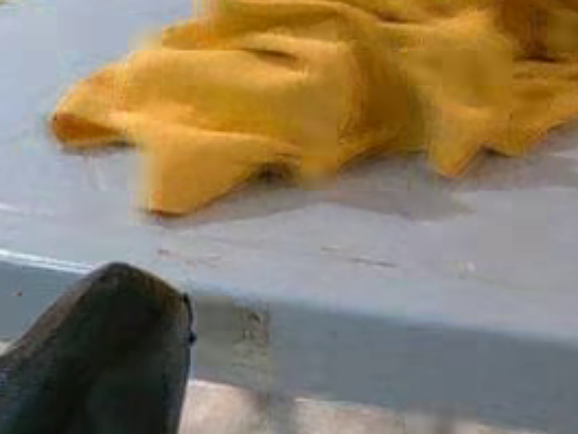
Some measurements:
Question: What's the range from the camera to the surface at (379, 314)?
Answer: 11 inches.

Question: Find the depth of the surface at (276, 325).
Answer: 12 inches.

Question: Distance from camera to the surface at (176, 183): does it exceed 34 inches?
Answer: No.

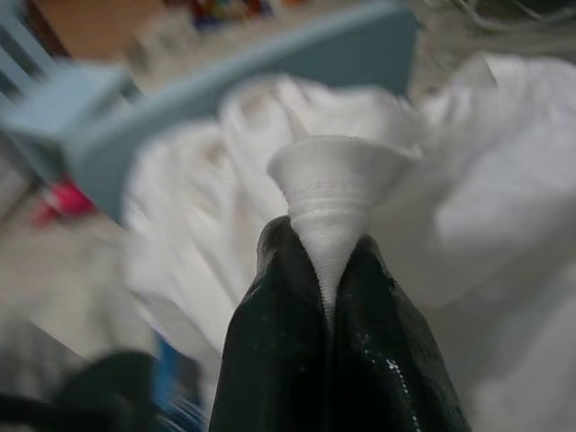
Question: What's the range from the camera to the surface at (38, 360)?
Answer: 34 inches.

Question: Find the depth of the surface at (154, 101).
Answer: 11 inches.

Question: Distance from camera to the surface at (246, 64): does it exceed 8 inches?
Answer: Yes.

